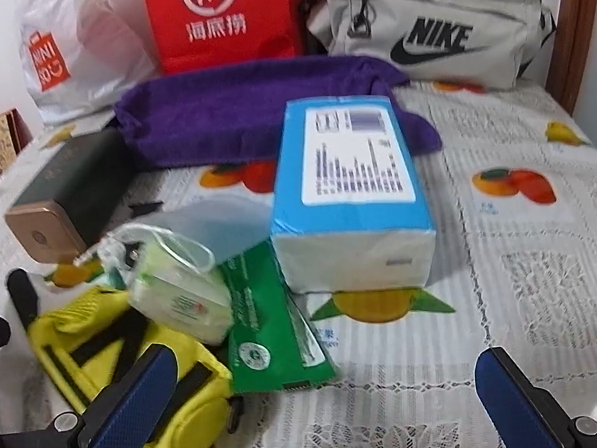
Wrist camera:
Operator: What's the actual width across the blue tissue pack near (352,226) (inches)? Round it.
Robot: approx. 3 inches
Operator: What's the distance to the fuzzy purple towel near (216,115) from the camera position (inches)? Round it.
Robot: approx. 16 inches
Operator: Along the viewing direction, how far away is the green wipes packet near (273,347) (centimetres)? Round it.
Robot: approx. 18 centimetres
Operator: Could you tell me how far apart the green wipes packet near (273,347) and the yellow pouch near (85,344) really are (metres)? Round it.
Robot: approx. 0.10 metres
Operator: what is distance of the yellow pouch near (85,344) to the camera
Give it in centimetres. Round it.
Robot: approx. 14 centimetres
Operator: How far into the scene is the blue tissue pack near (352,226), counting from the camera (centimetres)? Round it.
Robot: approx. 18 centimetres
